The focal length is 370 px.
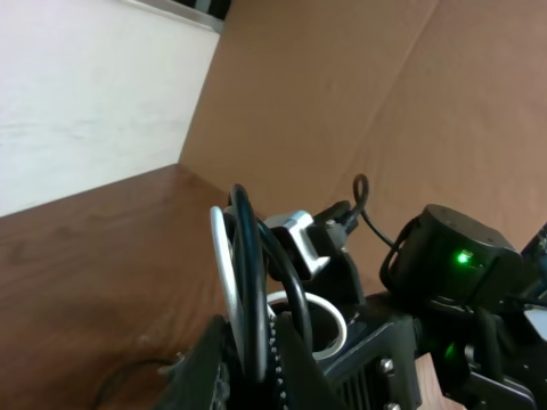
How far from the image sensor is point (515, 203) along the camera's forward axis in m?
0.78

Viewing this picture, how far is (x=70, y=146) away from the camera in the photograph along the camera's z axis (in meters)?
0.62

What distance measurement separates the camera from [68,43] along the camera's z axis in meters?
0.51

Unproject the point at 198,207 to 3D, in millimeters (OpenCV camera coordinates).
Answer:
(-177, 7, 864)

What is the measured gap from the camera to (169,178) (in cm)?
92.6

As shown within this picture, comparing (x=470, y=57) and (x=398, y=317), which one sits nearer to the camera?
(x=398, y=317)

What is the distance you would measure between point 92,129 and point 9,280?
29.9cm

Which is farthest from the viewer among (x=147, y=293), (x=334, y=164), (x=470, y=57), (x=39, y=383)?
(x=334, y=164)

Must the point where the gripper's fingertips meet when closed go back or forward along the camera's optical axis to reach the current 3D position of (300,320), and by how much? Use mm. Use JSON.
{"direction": "forward", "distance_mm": 21}

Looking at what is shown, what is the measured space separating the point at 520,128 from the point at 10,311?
2.962 feet

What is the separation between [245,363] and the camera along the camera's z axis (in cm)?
7.9

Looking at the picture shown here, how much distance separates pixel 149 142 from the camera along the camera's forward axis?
0.84m

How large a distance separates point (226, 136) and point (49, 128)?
1.486 feet

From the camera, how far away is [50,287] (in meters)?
0.49

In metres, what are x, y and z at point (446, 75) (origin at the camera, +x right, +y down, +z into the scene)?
(0.343, -0.258, 0.758)

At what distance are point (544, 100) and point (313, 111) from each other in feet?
1.43

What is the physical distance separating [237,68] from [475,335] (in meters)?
0.78

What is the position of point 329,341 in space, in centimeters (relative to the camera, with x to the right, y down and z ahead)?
(2.7, 6.6, 18.1)

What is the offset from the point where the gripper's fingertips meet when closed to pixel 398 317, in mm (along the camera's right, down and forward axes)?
(69, 22, 93)

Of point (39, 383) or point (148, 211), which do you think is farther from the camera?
point (148, 211)

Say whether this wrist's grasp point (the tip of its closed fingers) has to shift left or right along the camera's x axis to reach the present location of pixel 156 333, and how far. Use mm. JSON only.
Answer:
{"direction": "left", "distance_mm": 156}

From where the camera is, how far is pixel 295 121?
0.88 m

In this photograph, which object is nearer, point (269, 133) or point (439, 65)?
point (439, 65)

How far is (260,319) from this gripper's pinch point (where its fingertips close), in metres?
0.01

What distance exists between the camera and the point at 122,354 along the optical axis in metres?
0.45

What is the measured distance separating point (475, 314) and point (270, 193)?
2.346ft

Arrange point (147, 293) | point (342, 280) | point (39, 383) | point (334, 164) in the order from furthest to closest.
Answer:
point (334, 164)
point (147, 293)
point (39, 383)
point (342, 280)
